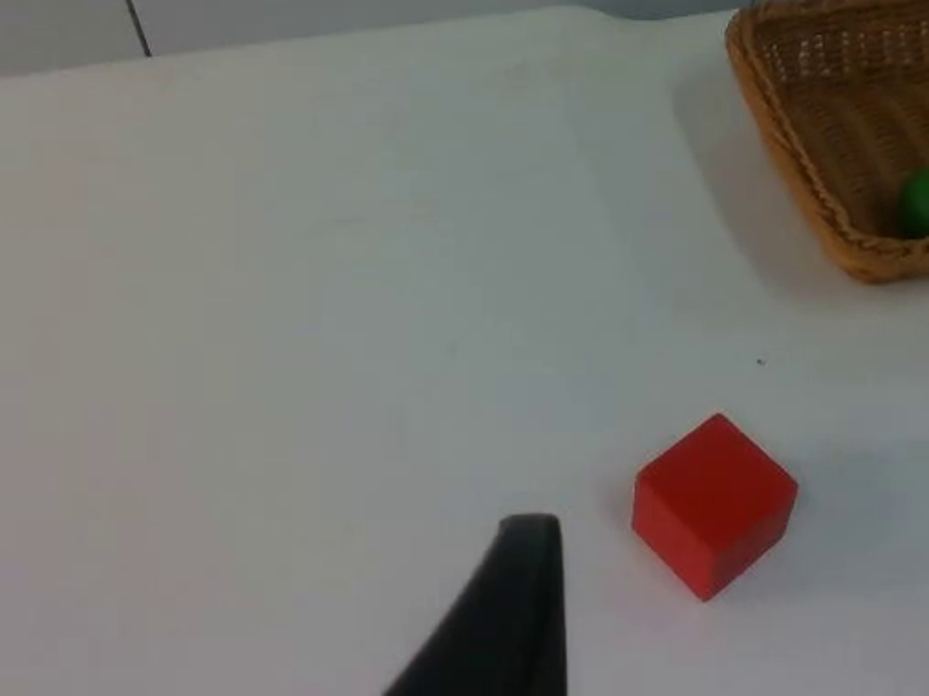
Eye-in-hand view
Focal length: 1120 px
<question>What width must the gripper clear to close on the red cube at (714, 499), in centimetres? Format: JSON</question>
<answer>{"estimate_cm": 6.2}</answer>
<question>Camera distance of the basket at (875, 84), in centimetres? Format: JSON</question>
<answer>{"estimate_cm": 66.9}</answer>
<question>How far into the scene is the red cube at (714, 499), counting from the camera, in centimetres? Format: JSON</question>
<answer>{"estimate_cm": 45.4}</answer>
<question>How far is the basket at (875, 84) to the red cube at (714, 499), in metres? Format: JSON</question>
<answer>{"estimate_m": 0.319}</answer>
